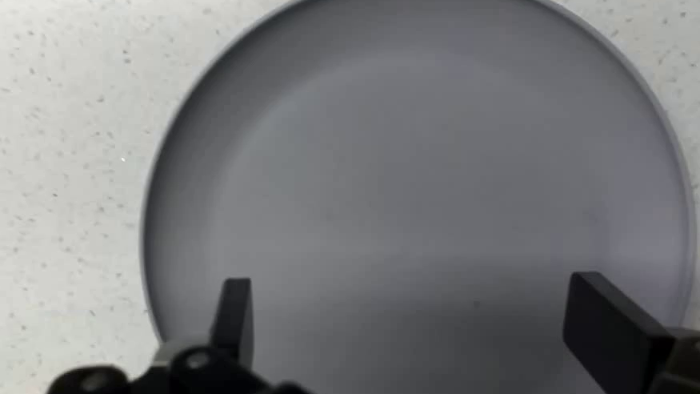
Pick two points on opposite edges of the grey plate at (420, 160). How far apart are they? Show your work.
Actual size ≈ 26.4 cm
Edge pixels: (146, 199), (690, 201)
Apparent size = √((690 − 146)² + (201 − 199)²) = 544 px
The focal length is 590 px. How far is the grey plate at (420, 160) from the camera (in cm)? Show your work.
Distance = focal length × actual size / apparent size = 590 × 26.4 / 544 = 28.6 cm
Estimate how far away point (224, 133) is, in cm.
29.0
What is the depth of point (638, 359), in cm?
12.9
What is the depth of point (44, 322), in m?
0.313
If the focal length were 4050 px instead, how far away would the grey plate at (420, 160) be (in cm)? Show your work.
Distance = focal length × actual size / apparent size = 4050 × 26.4 / 544 = 196.5 cm
